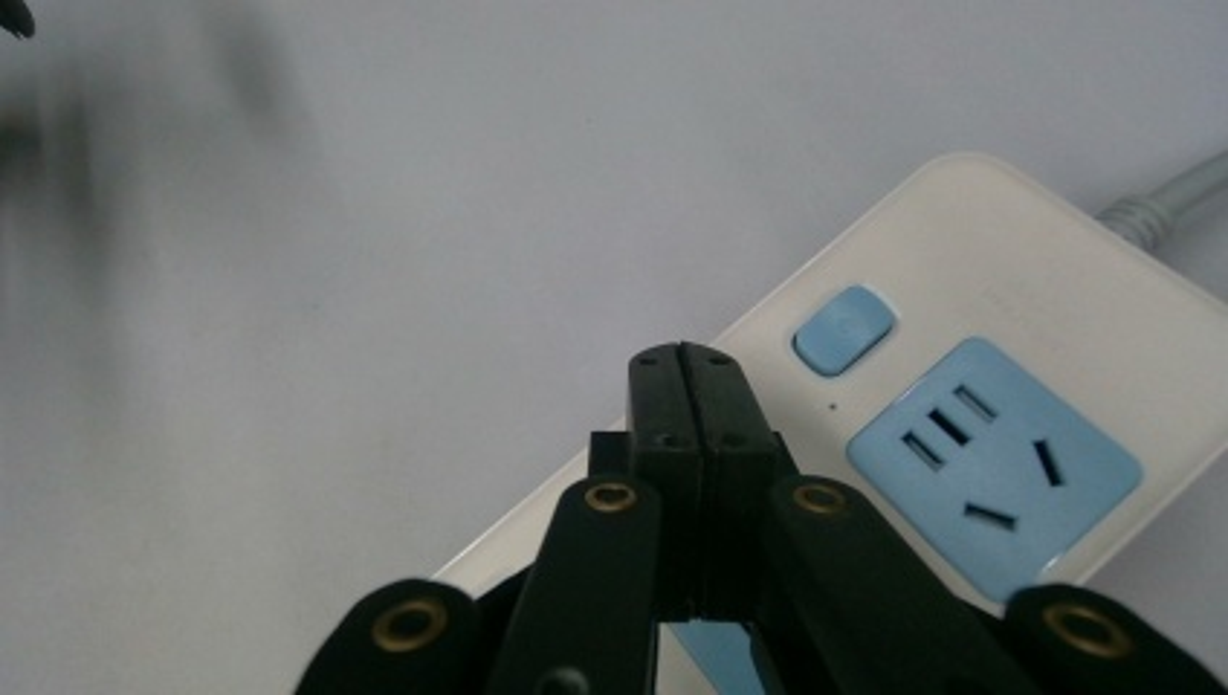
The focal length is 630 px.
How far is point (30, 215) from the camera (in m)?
0.23
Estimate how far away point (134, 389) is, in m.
0.19
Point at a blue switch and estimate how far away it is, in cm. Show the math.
Position in the image: (850, 325)
Edges: (808, 365), (876, 298)
Span in pixels = √((876 − 808)² + (365 − 298)²) = 95 px
Physical span ≈ 1.8 cm
Depth = focal length × physical span / span in pixels = 630 × 1.8 / 95 = 11.9 cm
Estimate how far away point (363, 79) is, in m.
0.22
